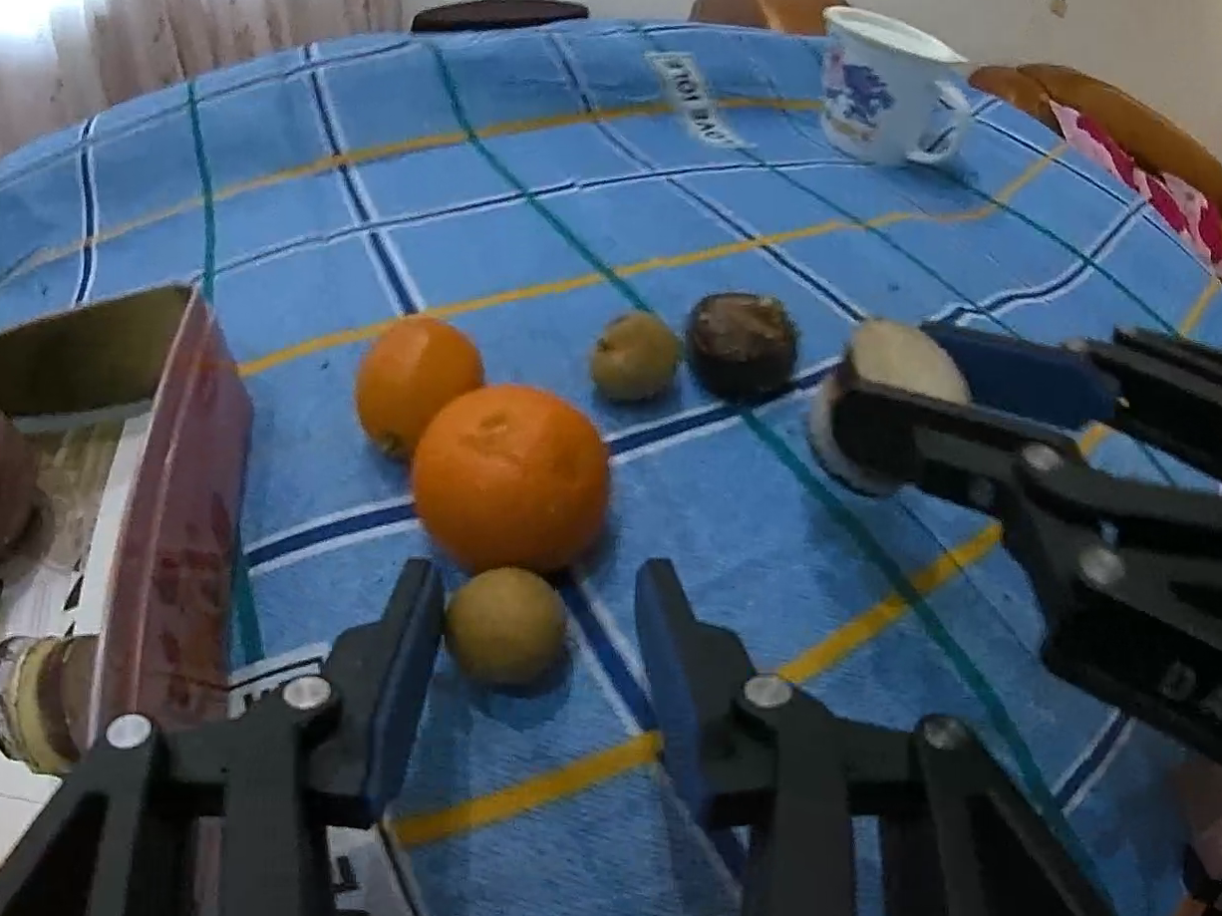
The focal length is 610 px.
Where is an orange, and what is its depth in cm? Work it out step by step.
Position in the image: (507, 467)
Opposite edges: (413, 481), (608, 476)
Apparent span = sqrt((608 - 413)**2 + (481 - 476)**2) = 195 px
Physical span ~ 4.4 cm
Depth = focal length * physical span / apparent span = 610 * 4.4 / 195 = 13.8 cm
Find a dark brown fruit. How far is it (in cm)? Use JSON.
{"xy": [741, 338], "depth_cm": 18.0}
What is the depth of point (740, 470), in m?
0.168
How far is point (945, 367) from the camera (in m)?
0.116
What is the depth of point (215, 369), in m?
0.156
